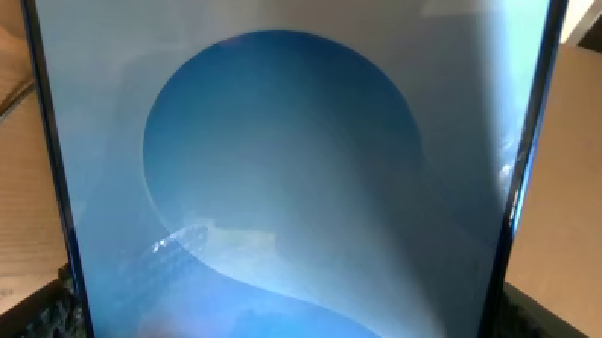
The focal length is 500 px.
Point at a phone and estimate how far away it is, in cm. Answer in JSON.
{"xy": [297, 11], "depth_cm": 7.0}
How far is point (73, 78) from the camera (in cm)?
7.5
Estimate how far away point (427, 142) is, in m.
0.08
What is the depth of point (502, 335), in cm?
8.2
